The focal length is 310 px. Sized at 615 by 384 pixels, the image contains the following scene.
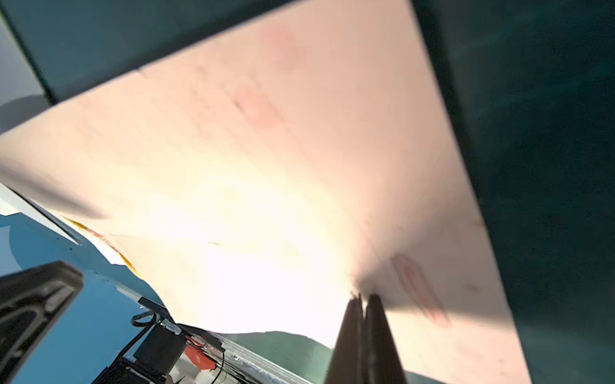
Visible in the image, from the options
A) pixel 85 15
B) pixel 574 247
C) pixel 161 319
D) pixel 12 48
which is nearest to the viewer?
pixel 574 247

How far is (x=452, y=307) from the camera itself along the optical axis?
7.8 centimetres

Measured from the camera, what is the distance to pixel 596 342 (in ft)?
0.196

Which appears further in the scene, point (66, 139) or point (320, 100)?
point (66, 139)

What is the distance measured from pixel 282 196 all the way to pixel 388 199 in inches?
1.10

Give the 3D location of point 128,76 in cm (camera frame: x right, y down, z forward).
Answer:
(-3.8, -2.4, 7.1)

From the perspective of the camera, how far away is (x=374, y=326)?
0.078 m

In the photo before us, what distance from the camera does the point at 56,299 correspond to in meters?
0.158

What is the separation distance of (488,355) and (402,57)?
0.295 ft

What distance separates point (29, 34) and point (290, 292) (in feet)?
0.348

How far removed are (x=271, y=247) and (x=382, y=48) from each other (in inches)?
3.08

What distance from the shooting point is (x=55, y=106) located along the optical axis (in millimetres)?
104

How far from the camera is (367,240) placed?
0.238ft

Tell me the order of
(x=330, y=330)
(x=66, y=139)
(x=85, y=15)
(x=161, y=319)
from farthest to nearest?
(x=161, y=319)
(x=330, y=330)
(x=66, y=139)
(x=85, y=15)

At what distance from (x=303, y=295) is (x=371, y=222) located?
0.069 metres

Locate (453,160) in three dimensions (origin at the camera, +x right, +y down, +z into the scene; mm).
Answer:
(22, -4, 43)

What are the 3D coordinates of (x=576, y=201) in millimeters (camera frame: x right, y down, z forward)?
(37, 1, 38)

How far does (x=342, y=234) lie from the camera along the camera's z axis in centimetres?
7.6

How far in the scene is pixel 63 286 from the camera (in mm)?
157

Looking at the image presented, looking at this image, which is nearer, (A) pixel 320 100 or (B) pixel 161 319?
(A) pixel 320 100

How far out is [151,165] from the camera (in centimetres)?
9.8

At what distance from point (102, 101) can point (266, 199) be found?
0.047 metres

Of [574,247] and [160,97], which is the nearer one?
[574,247]
